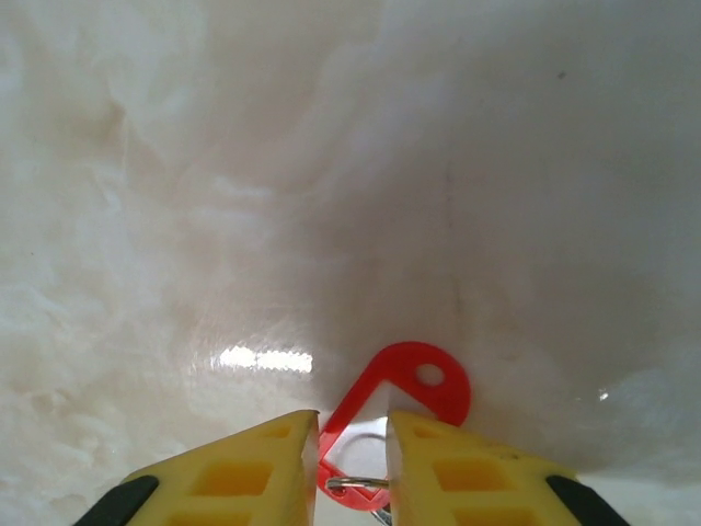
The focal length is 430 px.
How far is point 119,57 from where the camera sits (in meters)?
0.083

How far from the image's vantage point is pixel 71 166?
9.5 cm

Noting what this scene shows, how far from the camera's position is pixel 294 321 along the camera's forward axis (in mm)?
94

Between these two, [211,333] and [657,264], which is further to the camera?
[211,333]

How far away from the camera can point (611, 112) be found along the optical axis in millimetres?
64

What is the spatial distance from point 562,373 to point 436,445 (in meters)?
0.029

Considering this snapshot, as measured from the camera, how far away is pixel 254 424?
0.108 metres

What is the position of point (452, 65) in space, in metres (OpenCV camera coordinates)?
(0.016, -0.032, 0.068)

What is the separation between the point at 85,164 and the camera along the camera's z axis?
94 millimetres

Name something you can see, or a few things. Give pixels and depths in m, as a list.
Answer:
- flat red plastic-headed key (408, 384): 0.091 m

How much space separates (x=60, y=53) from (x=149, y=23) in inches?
0.89

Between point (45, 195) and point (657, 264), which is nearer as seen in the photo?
point (657, 264)

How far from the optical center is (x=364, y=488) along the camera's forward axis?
0.344 ft

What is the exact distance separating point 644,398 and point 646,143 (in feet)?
0.150

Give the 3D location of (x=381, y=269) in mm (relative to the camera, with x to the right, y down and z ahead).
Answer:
(6, 0, 84)

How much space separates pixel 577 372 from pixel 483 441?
0.075 ft

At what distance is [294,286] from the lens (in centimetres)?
9.0
